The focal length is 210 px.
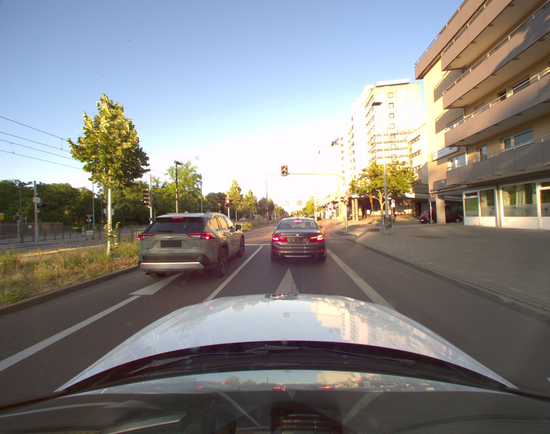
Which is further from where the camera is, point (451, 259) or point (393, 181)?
point (393, 181)

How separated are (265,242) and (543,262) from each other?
991 centimetres

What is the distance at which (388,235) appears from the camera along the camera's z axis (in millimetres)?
12442

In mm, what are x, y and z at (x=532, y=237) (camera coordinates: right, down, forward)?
(10437, 859, 8459)

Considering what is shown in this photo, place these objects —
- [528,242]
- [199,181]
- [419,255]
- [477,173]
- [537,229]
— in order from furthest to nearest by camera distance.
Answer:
[199,181] > [477,173] > [537,229] > [528,242] > [419,255]

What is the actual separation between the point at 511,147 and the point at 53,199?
58.5 metres

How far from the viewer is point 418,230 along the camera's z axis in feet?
45.7

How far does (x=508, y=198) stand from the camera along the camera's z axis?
41.9 ft

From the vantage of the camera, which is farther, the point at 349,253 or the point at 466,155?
the point at 466,155

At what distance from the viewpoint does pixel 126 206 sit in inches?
2261

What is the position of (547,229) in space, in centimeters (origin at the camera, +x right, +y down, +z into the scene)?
(1343, 69, 1027)

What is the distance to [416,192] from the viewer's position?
4158 cm

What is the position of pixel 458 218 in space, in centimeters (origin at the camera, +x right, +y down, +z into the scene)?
(1886, 25, 2158)

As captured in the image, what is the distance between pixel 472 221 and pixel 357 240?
10672 millimetres

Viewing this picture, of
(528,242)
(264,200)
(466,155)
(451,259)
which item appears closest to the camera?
(451,259)

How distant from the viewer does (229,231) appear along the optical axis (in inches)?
240

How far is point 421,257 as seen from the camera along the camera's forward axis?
6.38 meters

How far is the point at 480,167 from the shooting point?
12167 mm

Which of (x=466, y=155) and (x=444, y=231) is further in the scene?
(x=466, y=155)

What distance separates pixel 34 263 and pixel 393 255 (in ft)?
38.7

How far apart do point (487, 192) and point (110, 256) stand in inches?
850

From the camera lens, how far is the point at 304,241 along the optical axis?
6.19m

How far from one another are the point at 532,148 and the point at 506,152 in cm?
118
